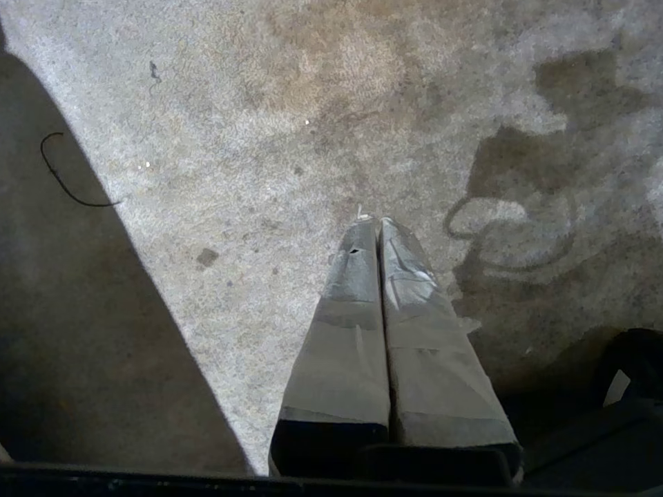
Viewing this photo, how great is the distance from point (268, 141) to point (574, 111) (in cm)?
29.6

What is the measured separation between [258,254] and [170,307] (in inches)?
4.85

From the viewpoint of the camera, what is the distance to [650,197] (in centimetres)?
44.5

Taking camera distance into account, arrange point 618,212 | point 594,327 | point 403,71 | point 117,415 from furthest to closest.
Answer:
point 117,415 → point 594,327 → point 618,212 → point 403,71

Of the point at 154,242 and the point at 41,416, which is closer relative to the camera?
the point at 154,242

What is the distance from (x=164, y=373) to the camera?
532 millimetres

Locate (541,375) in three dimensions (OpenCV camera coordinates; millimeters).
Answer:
(244, 147, 512)

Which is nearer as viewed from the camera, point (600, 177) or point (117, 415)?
point (600, 177)

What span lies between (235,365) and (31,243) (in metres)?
0.263

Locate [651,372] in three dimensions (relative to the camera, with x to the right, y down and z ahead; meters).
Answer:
(0.314, 0.122, 0.431)

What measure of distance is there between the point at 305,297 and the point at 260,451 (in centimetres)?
22.3

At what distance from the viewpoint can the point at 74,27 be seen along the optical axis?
422 millimetres

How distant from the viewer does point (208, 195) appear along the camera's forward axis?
0.464 m

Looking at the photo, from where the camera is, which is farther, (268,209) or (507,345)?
(507,345)

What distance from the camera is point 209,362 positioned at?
0.525 meters

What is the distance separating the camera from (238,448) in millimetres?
562

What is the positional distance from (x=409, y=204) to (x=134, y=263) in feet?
1.003

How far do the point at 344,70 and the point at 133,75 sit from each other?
0.668 ft

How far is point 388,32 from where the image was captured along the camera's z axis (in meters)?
0.411

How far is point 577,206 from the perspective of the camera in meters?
0.450

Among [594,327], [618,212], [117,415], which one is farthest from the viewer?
[117,415]

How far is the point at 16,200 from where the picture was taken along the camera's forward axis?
476mm

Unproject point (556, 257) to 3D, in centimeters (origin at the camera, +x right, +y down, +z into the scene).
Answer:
(23.8, 0.9, 46.8)
